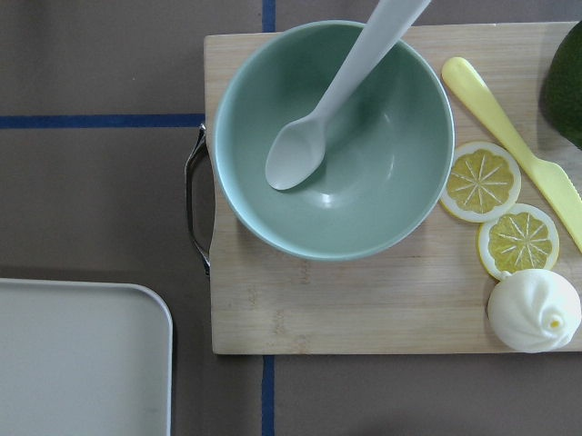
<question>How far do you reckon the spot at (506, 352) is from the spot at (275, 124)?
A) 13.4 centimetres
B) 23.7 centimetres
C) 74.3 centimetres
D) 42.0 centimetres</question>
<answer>B</answer>
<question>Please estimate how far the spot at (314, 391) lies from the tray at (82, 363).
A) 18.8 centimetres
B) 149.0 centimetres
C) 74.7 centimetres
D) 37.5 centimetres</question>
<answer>A</answer>
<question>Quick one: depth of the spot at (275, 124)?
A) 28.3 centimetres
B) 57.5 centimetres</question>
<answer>A</answer>
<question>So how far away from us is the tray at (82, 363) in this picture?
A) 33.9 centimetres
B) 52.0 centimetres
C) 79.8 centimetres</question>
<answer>A</answer>
